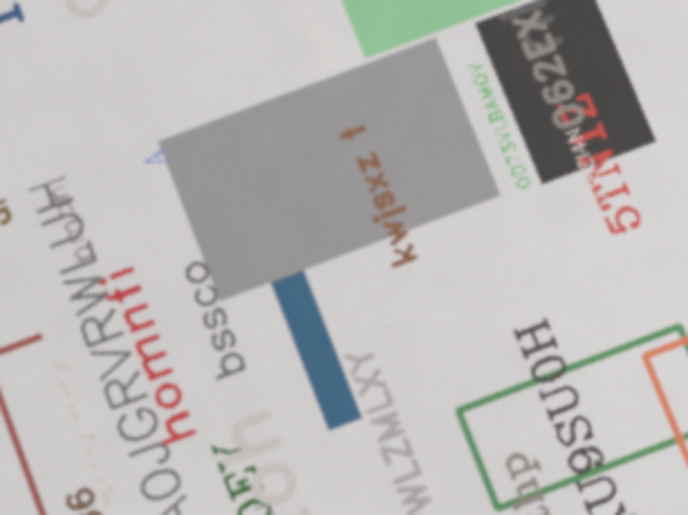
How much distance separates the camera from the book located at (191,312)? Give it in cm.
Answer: 15.8
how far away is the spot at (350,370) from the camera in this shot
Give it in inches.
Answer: 6.3
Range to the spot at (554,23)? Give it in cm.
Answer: 16.6
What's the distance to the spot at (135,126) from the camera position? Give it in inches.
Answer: 6.3
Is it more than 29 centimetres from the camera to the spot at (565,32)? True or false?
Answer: false
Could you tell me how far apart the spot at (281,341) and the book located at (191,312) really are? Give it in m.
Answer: 0.009
